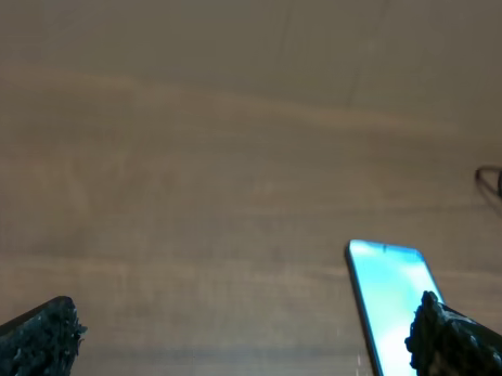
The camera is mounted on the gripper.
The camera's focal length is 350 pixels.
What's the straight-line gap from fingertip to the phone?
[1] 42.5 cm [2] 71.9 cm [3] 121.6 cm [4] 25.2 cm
4

